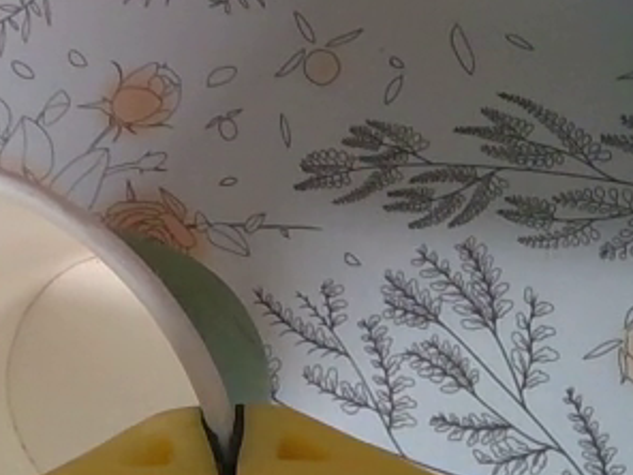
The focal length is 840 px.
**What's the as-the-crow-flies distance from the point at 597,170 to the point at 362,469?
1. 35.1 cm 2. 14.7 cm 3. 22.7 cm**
2

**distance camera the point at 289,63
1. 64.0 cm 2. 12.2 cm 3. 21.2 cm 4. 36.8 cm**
3

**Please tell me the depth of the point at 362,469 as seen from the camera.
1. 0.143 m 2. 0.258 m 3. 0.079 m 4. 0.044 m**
3

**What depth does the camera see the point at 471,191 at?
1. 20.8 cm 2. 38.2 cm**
1

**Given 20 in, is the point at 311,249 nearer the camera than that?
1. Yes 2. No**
1

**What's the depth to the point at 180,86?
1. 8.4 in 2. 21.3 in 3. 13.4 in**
1

